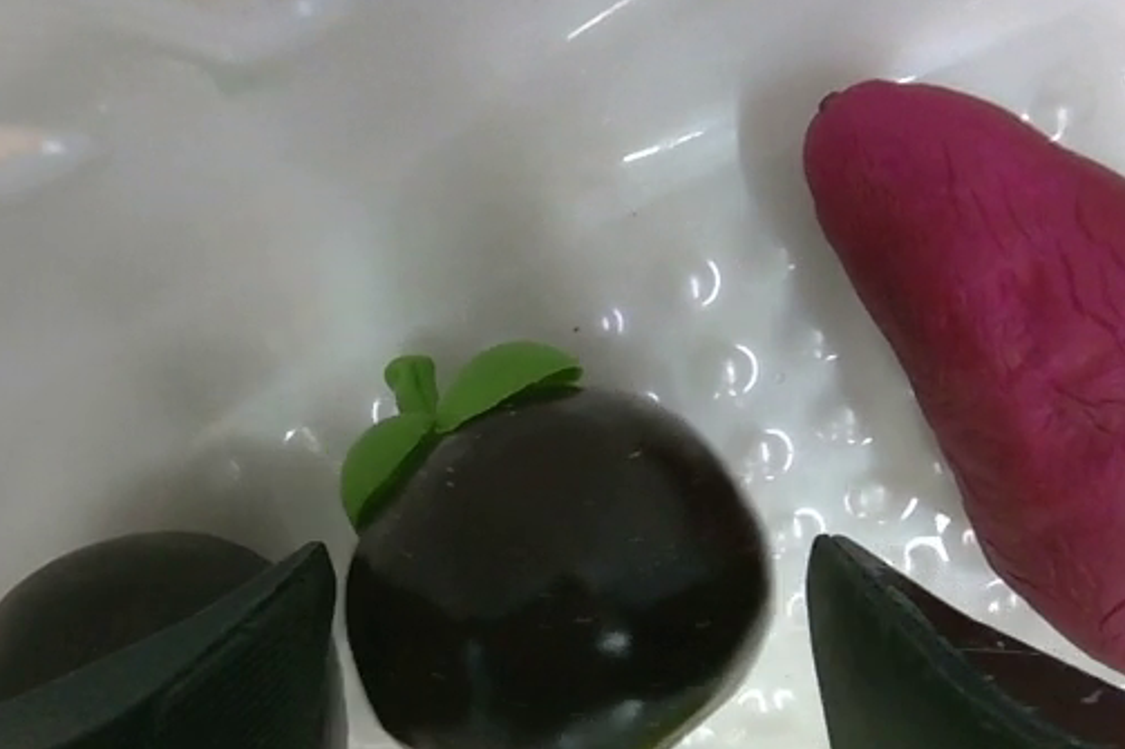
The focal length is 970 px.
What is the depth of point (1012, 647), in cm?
10.2
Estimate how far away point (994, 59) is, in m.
0.16
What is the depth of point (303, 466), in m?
0.18
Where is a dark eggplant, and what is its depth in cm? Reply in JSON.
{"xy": [558, 586], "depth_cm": 12.2}
